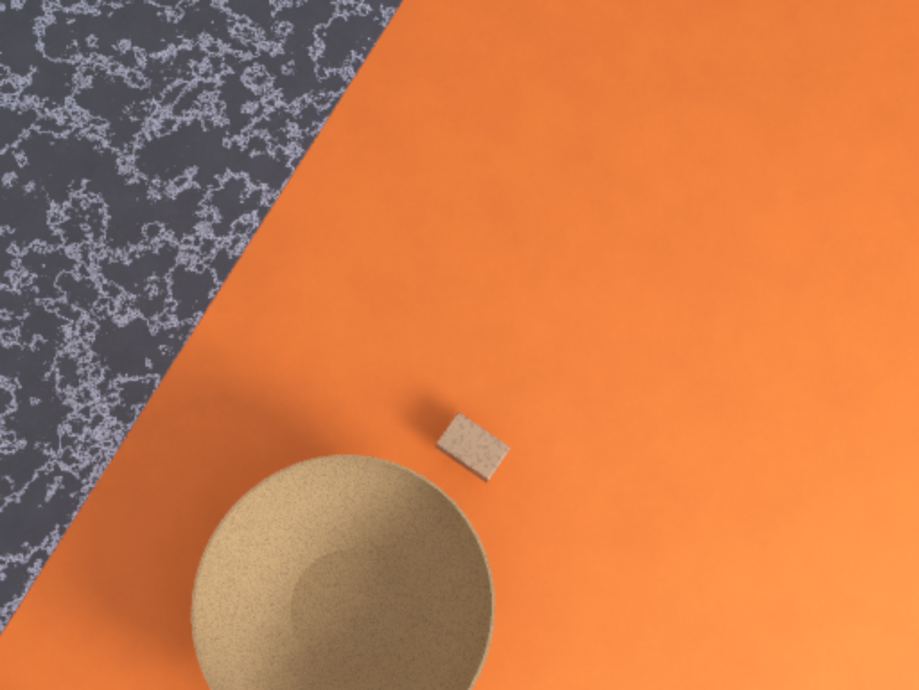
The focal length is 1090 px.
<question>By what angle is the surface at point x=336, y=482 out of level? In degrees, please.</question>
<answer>approx. 52 degrees</answer>
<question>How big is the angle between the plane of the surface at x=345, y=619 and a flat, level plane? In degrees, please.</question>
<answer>approx. 0 degrees</answer>
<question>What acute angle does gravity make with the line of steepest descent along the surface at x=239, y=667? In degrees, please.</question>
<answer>approx. 42 degrees</answer>
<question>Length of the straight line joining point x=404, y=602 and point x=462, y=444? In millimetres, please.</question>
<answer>approx. 139 mm</answer>
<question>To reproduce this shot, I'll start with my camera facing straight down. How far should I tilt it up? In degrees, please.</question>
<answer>approx. 16 degrees</answer>
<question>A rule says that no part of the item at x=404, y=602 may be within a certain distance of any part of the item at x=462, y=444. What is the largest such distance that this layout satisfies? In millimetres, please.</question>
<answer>approx. 54 mm</answer>
